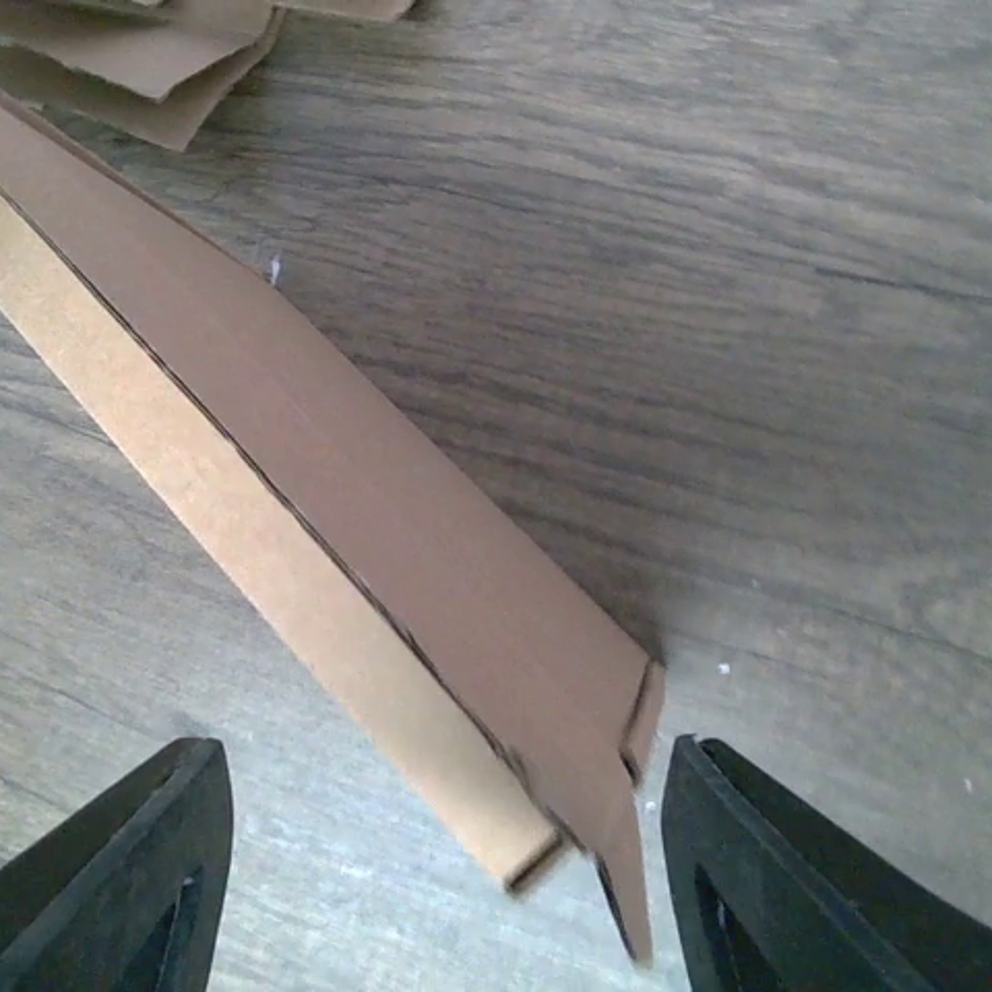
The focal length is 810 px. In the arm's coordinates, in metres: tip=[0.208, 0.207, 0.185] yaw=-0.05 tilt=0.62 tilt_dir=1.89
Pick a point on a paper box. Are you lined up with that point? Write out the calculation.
Paper box: at (352, 579)
Going straight down, the gripper lands at: (496, 745)
Error right in the picture ≈ -0.024 m
Error up in the picture ≈ 0.025 m
Picture right, in the arm's axes = (cos(yaw), sin(yaw)) = (cos(-0.05), sin(-0.05)) = (0.999, -0.050)
Picture up, in the arm's axes = (-sin(yaw), cos(yaw)) = (0.050, 0.999)
Move = error right * picture right + error up * picture up = -0.024 * (0.999, -0.050) + 0.025 * (0.050, 0.999) = (-0.023, 0.026) m
Target = tip + move = (0.208, 0.207) + (-0.023, 0.026) = (0.185, 0.233) m
Length of the move = sqrt((-0.023)^2 + 0.026^2) = 0.035 m
Lined up (within 0.02 m)? 0.035 >= 0.02, so no
